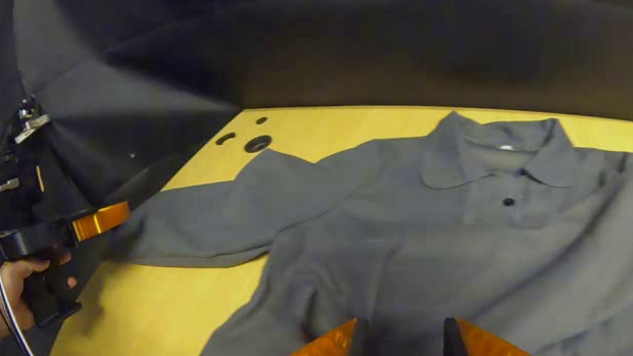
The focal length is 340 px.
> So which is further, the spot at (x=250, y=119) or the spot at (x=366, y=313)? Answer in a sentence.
The spot at (x=250, y=119) is further.
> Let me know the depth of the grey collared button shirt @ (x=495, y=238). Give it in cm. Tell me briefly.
Depth: 29.6 cm.
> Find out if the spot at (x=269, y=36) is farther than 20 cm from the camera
Yes.
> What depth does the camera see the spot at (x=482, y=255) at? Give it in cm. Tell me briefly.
Maybe 28.5 cm.
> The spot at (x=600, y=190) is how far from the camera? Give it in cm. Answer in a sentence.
I'd estimate 27.6 cm.
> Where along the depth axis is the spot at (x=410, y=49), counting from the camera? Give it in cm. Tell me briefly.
Approximately 43.4 cm.
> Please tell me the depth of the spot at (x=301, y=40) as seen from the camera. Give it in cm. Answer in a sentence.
The spot at (x=301, y=40) sits about 47.9 cm away.
